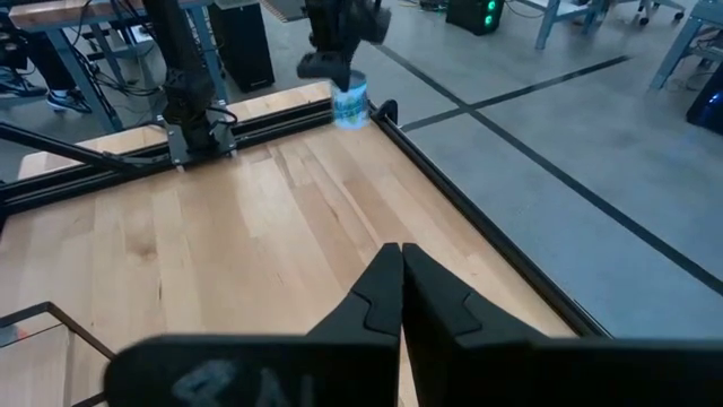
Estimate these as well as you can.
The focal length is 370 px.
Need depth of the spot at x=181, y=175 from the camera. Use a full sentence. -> Seen from the camera, the spot at x=181, y=175 lies at a depth of 0.71 metres.
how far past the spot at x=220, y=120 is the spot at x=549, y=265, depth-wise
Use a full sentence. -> The additional distance from the camera to the spot at x=549, y=265, beyond the spot at x=220, y=120, is 0.79 metres.
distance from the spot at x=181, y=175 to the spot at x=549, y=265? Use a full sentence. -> The straight-line distance between the spot at x=181, y=175 and the spot at x=549, y=265 is 1.47 metres.
